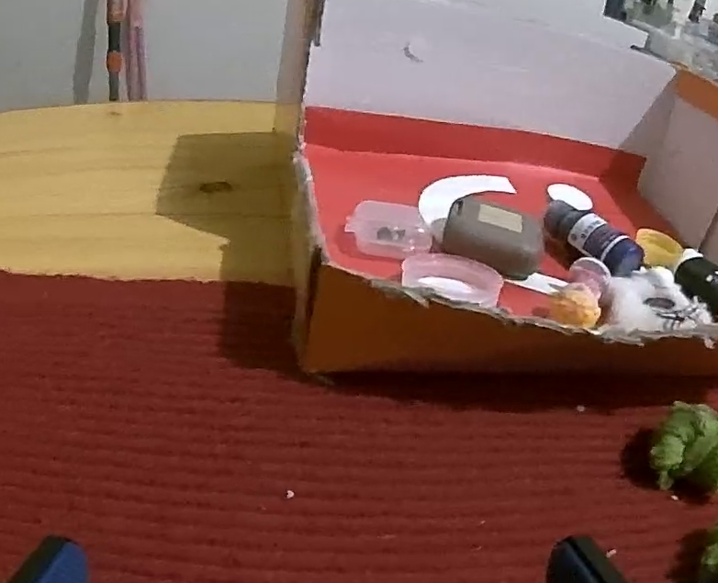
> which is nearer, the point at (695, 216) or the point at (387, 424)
the point at (387, 424)
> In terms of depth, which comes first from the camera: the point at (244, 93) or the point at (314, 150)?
the point at (314, 150)
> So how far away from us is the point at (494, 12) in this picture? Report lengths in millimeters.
325 mm
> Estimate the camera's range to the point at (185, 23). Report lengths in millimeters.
1178 mm
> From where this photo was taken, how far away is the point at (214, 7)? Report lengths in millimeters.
1165 mm
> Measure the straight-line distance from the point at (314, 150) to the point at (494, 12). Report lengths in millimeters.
149 mm
